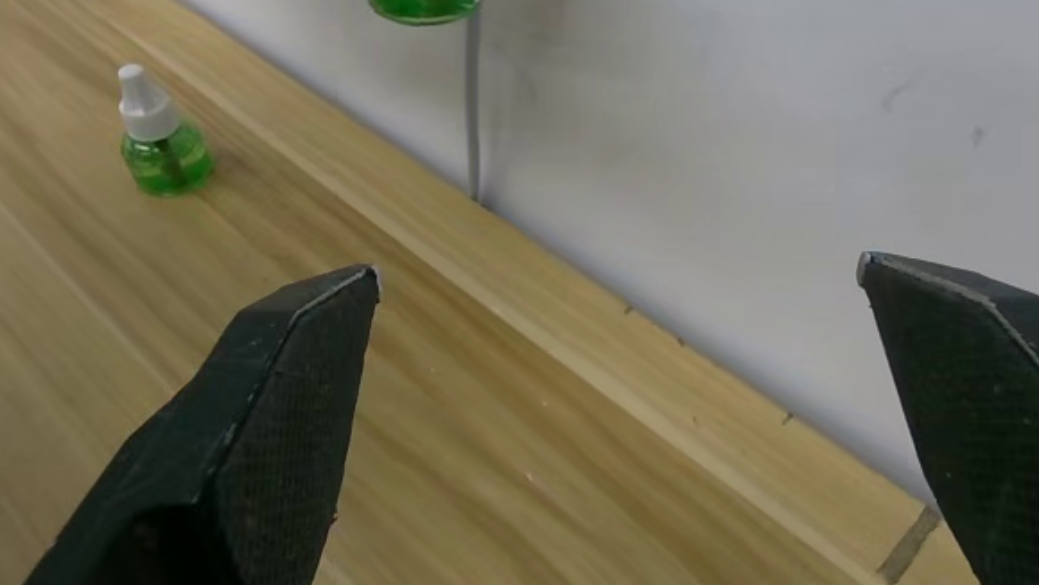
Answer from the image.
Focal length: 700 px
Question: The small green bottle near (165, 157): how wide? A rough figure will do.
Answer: 4 cm

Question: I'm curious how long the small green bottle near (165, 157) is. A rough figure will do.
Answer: 8 cm

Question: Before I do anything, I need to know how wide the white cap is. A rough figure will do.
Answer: 3 cm

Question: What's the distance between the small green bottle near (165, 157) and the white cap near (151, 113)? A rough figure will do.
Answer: 3 cm

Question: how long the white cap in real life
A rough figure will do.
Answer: 4 cm

